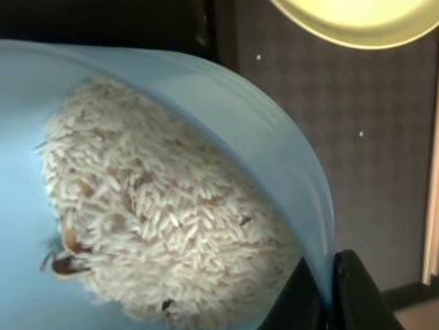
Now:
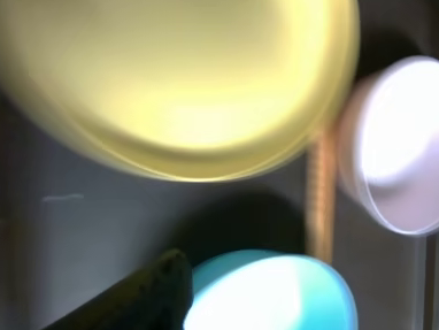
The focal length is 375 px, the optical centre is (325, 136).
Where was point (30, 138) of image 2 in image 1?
[234, 9]
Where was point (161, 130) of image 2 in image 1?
[323, 8]
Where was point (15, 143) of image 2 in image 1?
[225, 12]
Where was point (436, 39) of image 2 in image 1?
out of view
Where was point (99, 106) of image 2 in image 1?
out of view
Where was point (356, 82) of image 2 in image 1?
out of view
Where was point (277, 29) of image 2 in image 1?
out of view
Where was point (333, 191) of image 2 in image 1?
out of view
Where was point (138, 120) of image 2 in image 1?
out of view
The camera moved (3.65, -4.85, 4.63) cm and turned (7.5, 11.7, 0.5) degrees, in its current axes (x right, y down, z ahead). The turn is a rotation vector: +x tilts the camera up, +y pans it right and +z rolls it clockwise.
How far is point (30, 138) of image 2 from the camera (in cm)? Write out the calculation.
In image 1: (234, 9)
Lens distortion: too large to triangulate
Depth by eye ≈ 17.4 cm
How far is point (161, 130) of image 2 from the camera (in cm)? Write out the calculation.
In image 1: (323, 8)
Lens distortion: small
With the camera's turn undone = (323, 8) rotated by (-7.5, -11.7, -0.5) degrees = (246, 59)
Parallax in x = 246 − 161 = 85 px
Pixels from centre = 246 − 325 = -79 px
Depth = (focal length × move right − pixels from centre × move ahead) / parallax = (375 × 3.65 − (-79) × 4.63) / 85 = (1368.75 − (-365.77)) / 85 = 1734.52 / 85 = 20.4 cm
